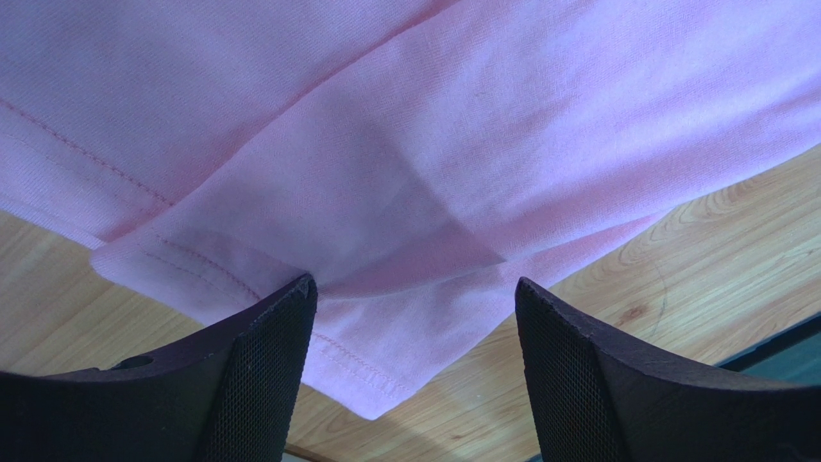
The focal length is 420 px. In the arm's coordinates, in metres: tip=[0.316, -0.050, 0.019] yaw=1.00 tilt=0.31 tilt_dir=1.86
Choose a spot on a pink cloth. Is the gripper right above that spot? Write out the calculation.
Pink cloth: at (420, 148)
Where the gripper would land: (412, 282)
Gap right in the picture: about 0.003 m
Gap up in the picture: about 0.051 m
Picture right, in the arm's axes = (cos(yaw), sin(yaw)) = (cos(1.00), sin(1.00)) = (0.540, 0.841)
Picture up, in the arm's axes = (-sin(yaw), cos(yaw)) = (-0.841, 0.540)
Move = gap right * picture right + gap up * picture up = 0.003 * (0.540, 0.841) + 0.051 * (-0.841, 0.540) = (-0.041, 0.030) m
Target = tip + move = (0.316, -0.050) + (-0.041, 0.030) = (0.275, -0.020) m
Distance to move = sqrt((-0.041)^2 + 0.030^2) = 0.051 m
Lined up (within 0.02 m)? 0.051 >= 0.02, so no
